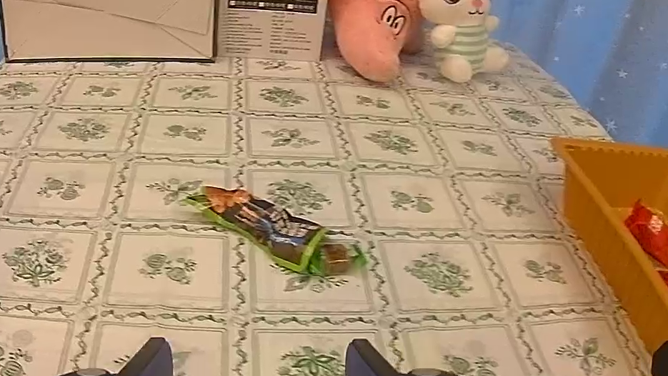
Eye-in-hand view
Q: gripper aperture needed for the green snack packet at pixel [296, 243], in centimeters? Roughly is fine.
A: Roughly 4 cm.
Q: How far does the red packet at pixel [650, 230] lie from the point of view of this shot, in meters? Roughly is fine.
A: About 0.41 m.
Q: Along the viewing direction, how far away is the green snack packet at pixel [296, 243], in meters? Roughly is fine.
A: 0.38 m or so.
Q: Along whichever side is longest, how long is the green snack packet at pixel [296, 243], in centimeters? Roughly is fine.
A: around 13 cm
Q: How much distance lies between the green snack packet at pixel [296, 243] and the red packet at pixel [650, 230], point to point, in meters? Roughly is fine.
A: 0.35 m or so.
